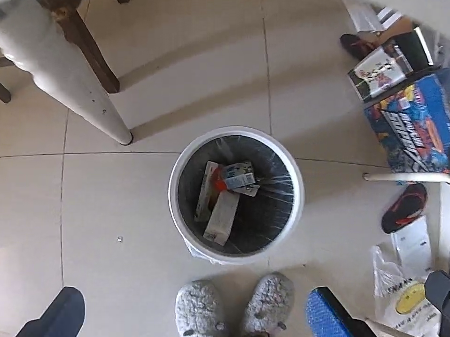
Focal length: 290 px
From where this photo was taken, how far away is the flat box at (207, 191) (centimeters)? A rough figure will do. 67 cm
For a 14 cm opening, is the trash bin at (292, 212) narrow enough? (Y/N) N
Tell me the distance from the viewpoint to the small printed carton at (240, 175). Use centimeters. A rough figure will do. 64 cm
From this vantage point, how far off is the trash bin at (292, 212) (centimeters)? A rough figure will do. 52 cm
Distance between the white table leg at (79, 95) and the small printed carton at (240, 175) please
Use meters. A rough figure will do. 0.39 m
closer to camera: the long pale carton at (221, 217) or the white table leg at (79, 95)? the white table leg
